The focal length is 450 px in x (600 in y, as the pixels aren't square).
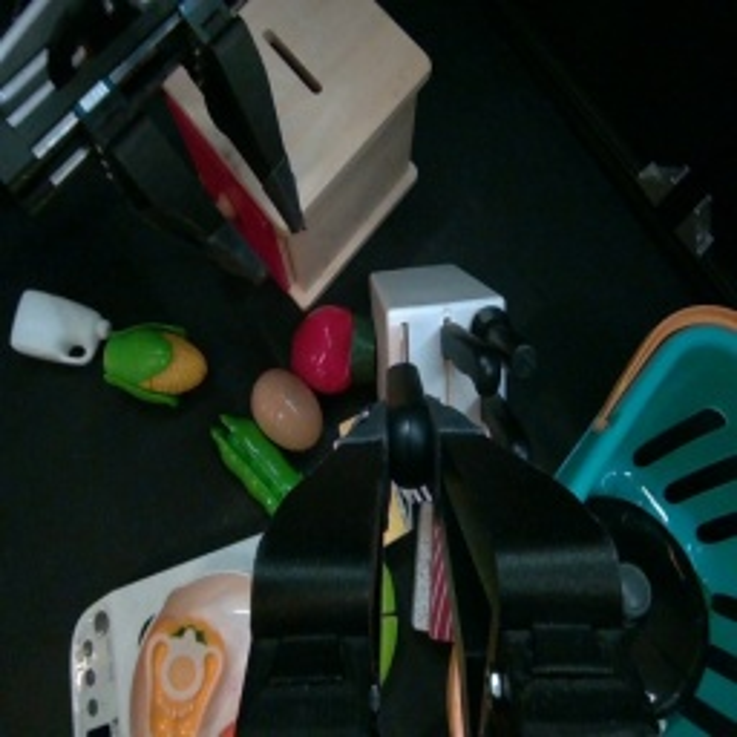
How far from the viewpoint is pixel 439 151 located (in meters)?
0.495

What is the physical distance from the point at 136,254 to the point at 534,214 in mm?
416

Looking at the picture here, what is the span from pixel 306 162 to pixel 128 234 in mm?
240

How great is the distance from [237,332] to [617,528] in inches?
14.27

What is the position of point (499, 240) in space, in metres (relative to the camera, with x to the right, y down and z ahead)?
(0.133, -0.098, 0.467)

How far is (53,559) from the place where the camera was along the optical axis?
38.5 centimetres

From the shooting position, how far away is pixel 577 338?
1.451ft

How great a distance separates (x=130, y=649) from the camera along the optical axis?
34.4cm

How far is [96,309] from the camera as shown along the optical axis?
0.448 m

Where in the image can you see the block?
[436,318]

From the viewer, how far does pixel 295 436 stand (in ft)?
1.237

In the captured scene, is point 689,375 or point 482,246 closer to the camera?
point 689,375

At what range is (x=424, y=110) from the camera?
0.509 m

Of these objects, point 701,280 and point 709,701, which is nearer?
point 709,701

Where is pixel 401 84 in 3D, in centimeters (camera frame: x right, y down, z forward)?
(2.5, -17.2, 36.7)

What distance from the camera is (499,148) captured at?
0.499 m

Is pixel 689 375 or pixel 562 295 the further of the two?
pixel 562 295

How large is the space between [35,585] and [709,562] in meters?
0.571
